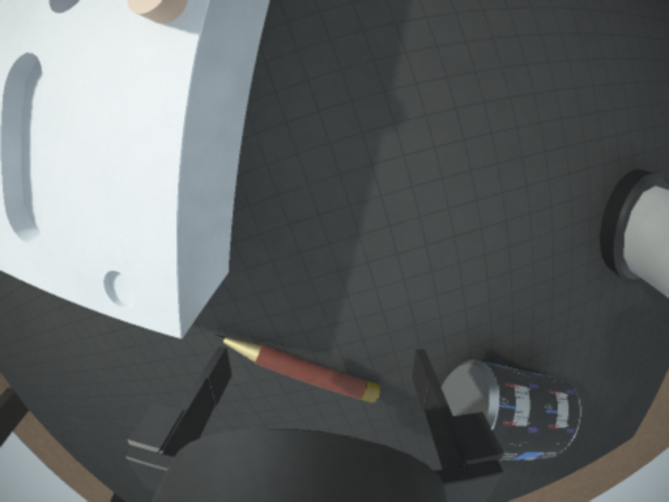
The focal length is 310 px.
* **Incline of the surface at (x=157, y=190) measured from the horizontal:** 0 degrees
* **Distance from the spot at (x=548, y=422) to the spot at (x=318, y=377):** 17 centimeters
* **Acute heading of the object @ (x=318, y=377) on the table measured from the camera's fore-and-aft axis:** 68 degrees
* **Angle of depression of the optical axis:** 68 degrees
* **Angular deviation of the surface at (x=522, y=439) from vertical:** 74 degrees
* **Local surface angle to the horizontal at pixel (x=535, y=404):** 58 degrees
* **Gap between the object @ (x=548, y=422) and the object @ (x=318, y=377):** 5 centimeters
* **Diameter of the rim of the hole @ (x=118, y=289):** 2 centimeters
